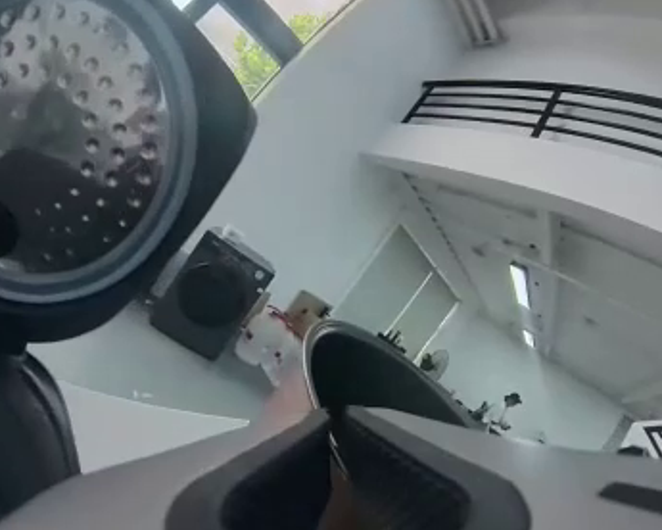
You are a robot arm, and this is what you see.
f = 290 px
Does the spot at [284, 85] lie beyond 2 m of the camera? Yes or no? -> yes
What's the z-distance of the spot at [513, 214] from the camera? Report lengths in m. Number only. -> 2.51
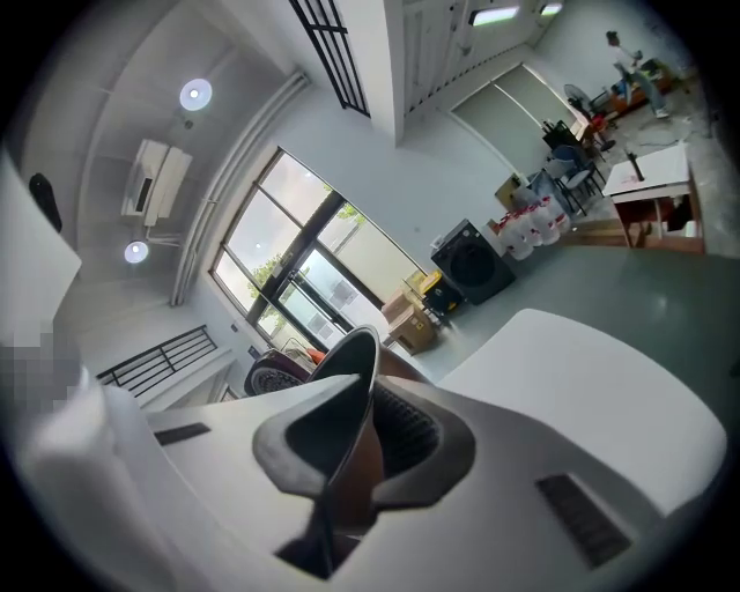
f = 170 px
Does the spot at [400, 193] lie beyond 5 m of the camera? Yes or no? -> no
What's the z-distance of the spot at [271, 280] from the camera? Report lengths in m. Number only. -> 3.35
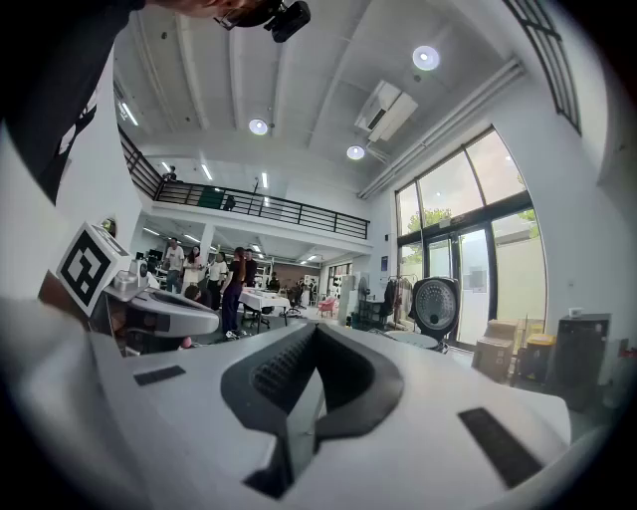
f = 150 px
Does the spot at [259, 203] lie beyond 3 m of the camera? Yes or no? -> yes
What's the z-distance of the spot at [336, 114] from the camera? Report lengths in m. Number only. -> 3.40
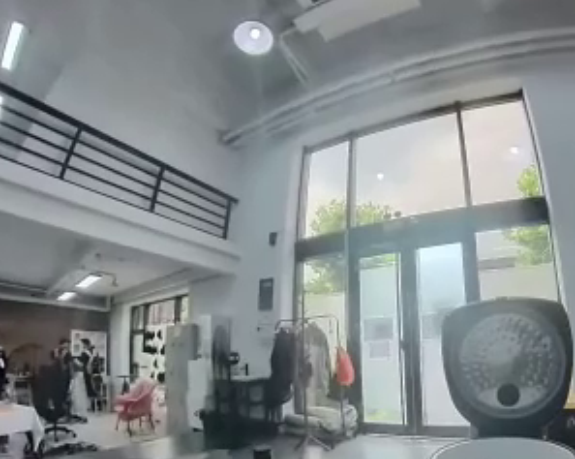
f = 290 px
Does the spot at [254, 316] lie beyond 2 m of the camera? Yes or no? -> yes
What's the z-distance of the spot at [318, 295] from the camera? Report lengths in m. Number only. -> 4.13
